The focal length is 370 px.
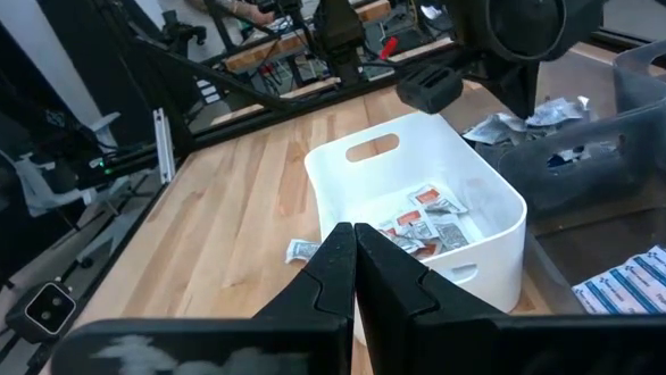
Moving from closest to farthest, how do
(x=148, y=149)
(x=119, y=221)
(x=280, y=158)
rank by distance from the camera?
(x=280, y=158) → (x=148, y=149) → (x=119, y=221)

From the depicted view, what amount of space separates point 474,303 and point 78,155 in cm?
92.5

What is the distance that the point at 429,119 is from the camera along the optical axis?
36.1cm

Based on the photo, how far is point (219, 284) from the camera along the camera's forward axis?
1.248 ft

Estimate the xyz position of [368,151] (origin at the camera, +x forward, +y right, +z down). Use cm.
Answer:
(51.0, 4.9, -5.0)

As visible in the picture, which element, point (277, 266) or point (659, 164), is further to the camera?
point (277, 266)

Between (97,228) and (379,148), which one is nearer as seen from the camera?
(379,148)

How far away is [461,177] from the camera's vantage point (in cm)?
33.2

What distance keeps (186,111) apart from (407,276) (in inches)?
31.55

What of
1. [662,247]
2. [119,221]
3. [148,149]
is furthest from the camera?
[119,221]

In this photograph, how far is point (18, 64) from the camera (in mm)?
2578

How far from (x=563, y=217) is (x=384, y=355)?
0.279 metres

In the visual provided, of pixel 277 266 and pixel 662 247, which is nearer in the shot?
pixel 662 247

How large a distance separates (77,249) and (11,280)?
1.399 ft

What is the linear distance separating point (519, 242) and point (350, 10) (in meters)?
0.518

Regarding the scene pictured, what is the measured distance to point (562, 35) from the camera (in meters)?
0.241

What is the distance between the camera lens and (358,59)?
69.6 cm

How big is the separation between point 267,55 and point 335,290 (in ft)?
5.582

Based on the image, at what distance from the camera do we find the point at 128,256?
19.26 inches

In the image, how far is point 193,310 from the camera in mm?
359

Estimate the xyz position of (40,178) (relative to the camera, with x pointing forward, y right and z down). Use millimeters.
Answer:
(1816, -1480, -43)

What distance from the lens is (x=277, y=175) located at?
0.542m

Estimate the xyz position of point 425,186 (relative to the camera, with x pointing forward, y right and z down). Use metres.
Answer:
(0.387, 0.096, -0.001)
